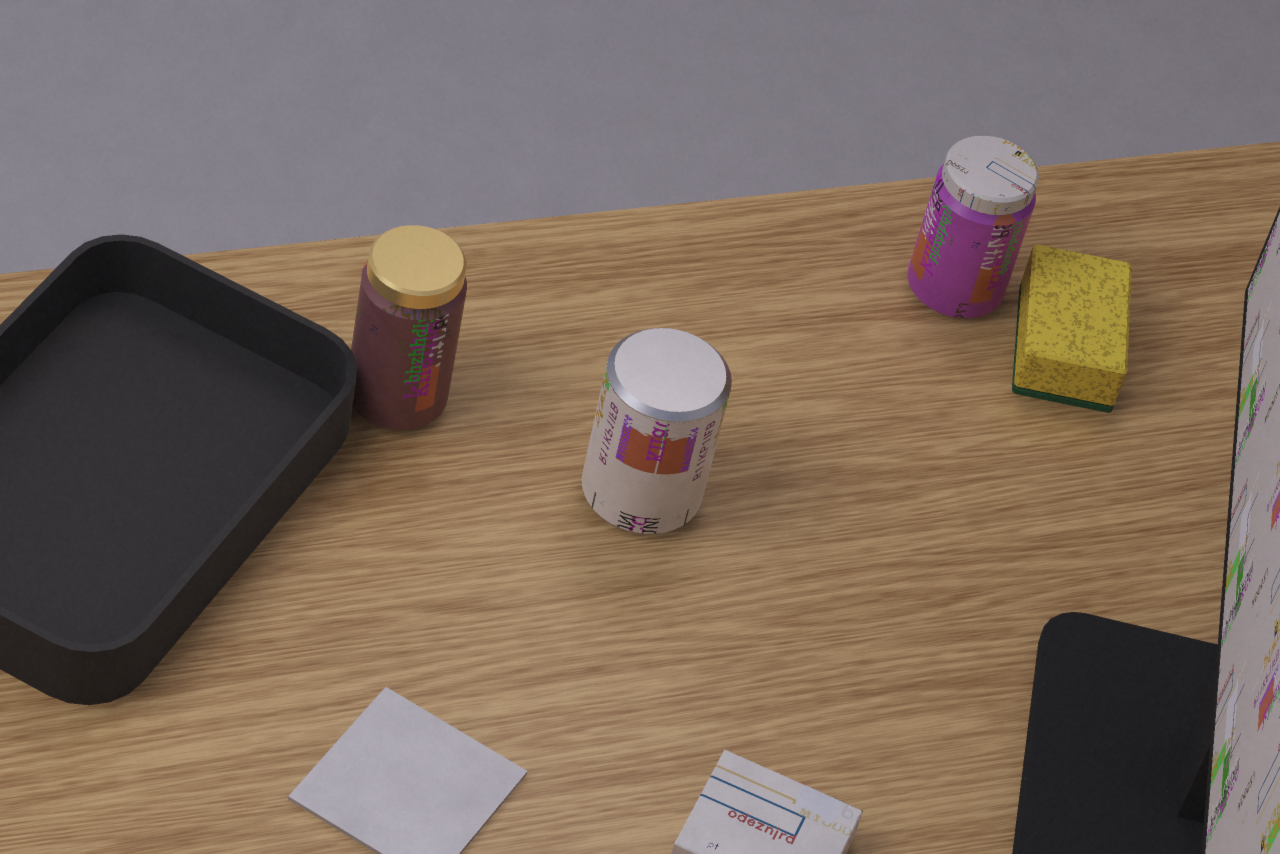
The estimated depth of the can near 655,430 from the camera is 2.0 m.
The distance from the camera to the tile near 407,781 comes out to 2.0 m.
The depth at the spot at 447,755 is 2.0 m.
